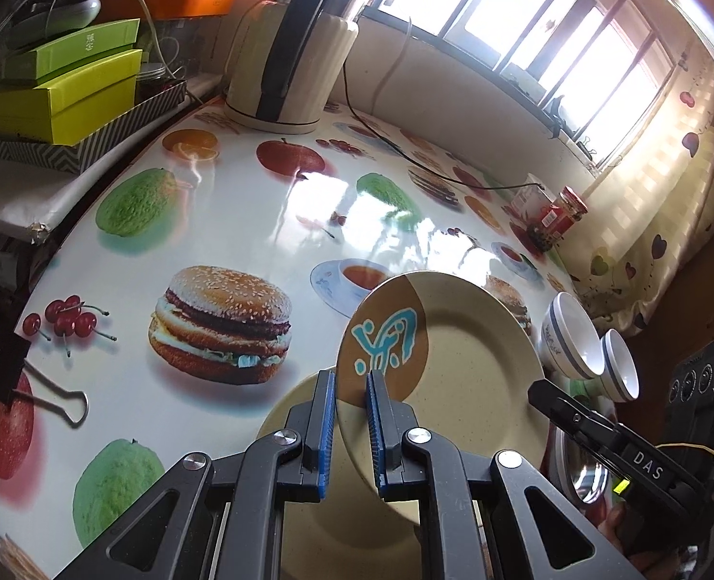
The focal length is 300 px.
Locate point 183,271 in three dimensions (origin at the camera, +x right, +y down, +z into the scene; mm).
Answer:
(-122, -15, 183)

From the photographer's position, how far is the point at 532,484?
5.2cm

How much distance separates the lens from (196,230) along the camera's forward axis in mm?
206

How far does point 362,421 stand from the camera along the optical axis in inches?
4.56

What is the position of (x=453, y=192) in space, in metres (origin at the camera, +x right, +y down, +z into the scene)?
(0.161, -0.163, 0.455)

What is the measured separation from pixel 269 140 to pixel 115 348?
292mm

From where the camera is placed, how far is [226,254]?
20.6cm

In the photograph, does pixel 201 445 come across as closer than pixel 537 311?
Yes

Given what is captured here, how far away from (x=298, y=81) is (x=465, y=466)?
0.388m

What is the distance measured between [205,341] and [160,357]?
0.103ft

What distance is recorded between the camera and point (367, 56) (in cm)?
43.9

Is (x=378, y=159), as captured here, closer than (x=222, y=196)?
No

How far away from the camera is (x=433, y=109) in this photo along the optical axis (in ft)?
1.721

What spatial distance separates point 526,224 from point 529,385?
0.491 metres

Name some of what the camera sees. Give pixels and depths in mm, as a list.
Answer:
- round cream plate (470,367): 163 mm

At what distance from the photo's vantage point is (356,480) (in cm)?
14.7

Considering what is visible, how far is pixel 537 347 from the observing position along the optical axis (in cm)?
31.2

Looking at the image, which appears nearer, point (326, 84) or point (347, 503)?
point (347, 503)
